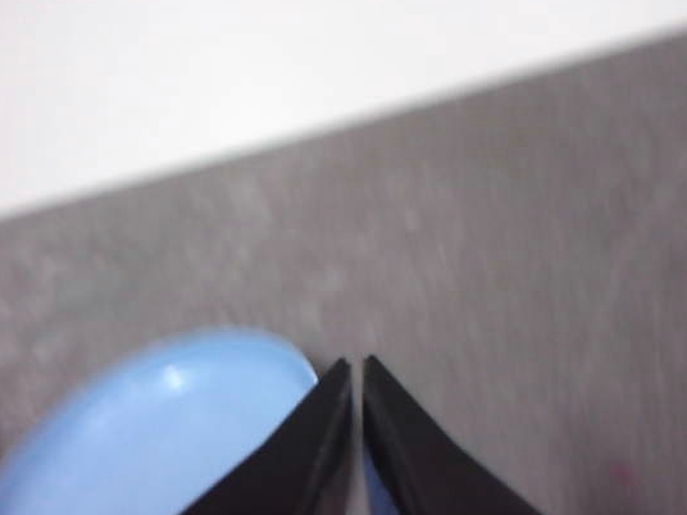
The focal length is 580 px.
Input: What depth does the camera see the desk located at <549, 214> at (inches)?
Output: approximately 16.9 inches
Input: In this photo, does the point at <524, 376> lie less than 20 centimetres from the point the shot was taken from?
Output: no
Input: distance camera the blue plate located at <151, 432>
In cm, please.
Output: approximately 35.9 centimetres
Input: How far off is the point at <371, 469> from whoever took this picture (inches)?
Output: approximately 4.3 inches
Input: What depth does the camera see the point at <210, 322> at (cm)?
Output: approximately 45.0 centimetres
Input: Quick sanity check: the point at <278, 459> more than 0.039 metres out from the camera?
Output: yes
